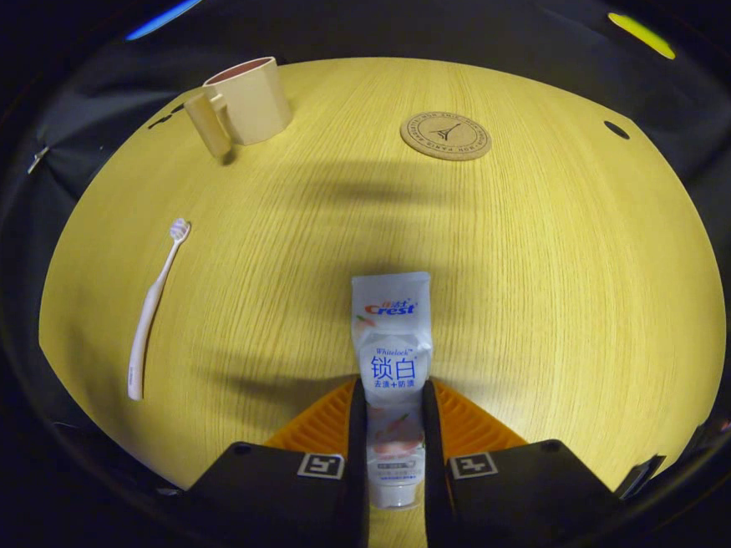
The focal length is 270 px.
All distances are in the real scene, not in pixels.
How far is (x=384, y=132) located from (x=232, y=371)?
0.28m

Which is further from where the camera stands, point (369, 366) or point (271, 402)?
point (271, 402)

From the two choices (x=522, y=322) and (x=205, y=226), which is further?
(x=205, y=226)

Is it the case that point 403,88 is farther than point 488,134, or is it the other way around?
point 403,88

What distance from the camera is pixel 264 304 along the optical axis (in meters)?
0.18

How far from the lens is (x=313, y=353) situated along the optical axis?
163mm

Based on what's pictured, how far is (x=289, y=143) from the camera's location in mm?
249

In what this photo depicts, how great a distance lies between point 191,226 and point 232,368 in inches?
6.11

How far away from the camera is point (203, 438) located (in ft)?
0.46

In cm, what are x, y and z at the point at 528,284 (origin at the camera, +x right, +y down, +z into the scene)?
(11.5, 0.9, 16.5)

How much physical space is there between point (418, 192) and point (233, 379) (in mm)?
215

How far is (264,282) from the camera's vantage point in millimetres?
186

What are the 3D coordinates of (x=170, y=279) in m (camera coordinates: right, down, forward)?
(-0.177, 0.006, 0.196)

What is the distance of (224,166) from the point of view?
0.25 metres

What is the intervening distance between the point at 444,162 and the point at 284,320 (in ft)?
0.66

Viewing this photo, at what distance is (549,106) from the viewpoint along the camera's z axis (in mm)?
262

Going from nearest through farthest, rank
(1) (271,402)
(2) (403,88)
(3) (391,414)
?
(3) (391,414)
(1) (271,402)
(2) (403,88)

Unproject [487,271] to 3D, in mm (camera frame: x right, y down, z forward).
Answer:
(84, -2, 173)

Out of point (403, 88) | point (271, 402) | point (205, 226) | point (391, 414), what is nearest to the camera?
point (391, 414)

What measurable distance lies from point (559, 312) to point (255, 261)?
0.23 m

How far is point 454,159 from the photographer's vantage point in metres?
0.22

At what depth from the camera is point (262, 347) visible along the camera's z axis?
0.548 ft

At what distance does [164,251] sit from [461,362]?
0.28 meters
